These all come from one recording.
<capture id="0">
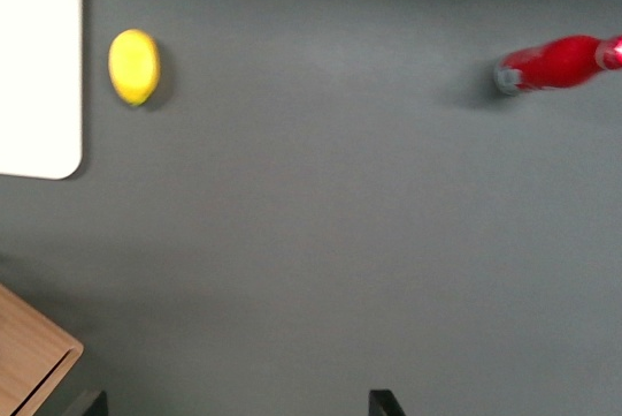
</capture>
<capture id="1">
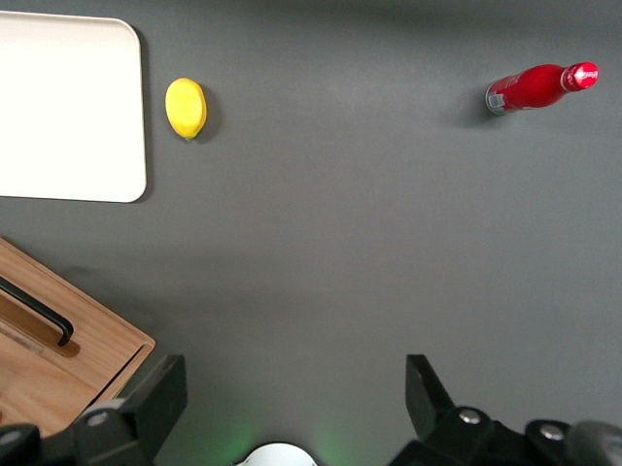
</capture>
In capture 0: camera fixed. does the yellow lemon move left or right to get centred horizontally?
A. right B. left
A
